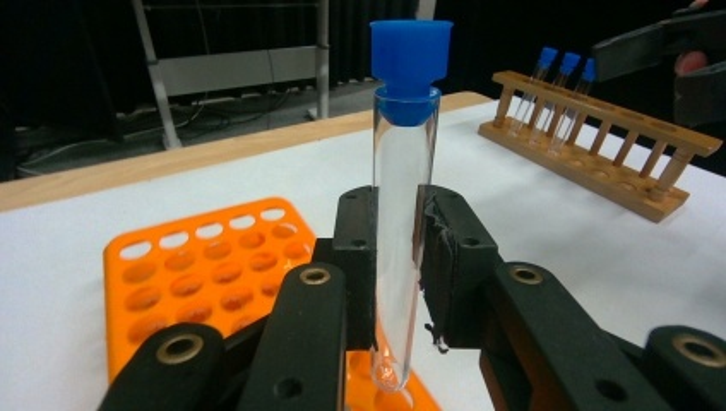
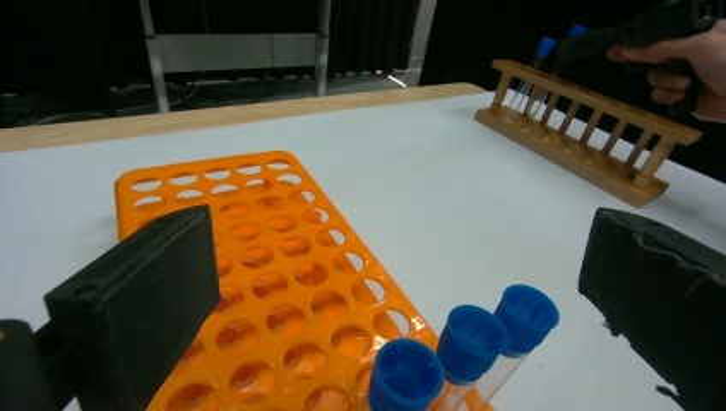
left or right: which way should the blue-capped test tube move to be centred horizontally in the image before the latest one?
left

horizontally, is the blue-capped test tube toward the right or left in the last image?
right

